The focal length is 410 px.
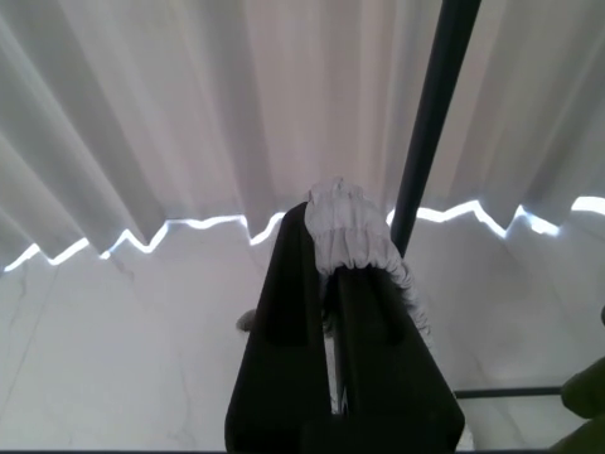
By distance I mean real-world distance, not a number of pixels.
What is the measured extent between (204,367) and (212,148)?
23.68 inches

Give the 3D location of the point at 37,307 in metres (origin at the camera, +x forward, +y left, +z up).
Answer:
(1.221, 0.825, -0.249)

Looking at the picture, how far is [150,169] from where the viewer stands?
1197 millimetres

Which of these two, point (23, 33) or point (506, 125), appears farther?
point (506, 125)

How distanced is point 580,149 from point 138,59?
1.174 metres

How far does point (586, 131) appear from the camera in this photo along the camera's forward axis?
1.107 m

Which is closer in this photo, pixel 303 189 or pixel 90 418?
pixel 90 418

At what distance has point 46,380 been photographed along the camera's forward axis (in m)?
1.082

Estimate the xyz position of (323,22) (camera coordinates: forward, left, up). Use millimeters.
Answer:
(869, -44, 435)

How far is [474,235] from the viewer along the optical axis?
4.323ft

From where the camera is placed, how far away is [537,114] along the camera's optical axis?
1.062 meters

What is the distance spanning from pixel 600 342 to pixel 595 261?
0.888 ft

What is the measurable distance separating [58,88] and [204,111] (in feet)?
1.125

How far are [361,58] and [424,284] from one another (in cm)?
65.6

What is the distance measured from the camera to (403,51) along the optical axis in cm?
91.8

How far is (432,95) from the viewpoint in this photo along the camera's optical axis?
0.249m

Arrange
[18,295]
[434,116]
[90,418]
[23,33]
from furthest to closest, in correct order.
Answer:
[18,295]
[90,418]
[23,33]
[434,116]

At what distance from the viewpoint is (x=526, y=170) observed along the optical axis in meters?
1.193

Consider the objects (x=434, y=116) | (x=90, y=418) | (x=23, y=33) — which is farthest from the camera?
(x=90, y=418)

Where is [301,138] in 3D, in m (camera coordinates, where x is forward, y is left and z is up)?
(1.136, 0.003, 0.245)

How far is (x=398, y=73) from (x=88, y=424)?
1158 mm

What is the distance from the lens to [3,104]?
94.3 cm

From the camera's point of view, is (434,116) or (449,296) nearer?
(434,116)
